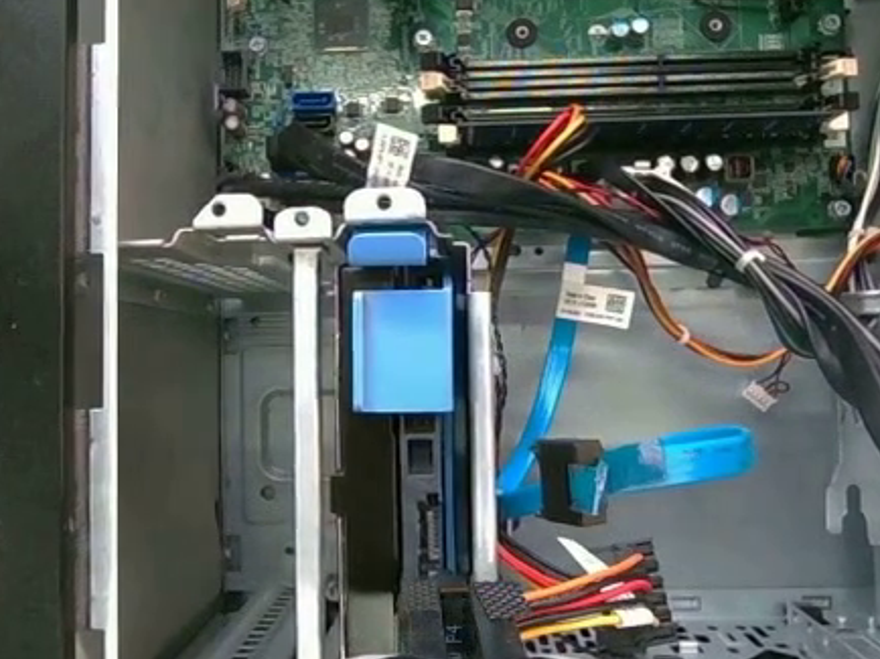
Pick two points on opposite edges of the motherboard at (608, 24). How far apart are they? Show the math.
Actual size ~ 24.3 cm
Edges: (224, 24), (846, 24)
Size in the image = 846 - 224 = 622 px
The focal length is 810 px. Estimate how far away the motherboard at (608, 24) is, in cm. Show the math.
Depth = focal length * actual size / size in the image = 810 * 24.3 / 622 = 31.6 cm
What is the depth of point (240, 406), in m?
0.33
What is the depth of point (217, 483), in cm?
31.5
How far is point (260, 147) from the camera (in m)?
0.32
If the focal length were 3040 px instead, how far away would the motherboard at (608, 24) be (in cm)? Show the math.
Depth = focal length * actual size / size in the image = 3040 * 24.3 / 622 = 118.8 cm
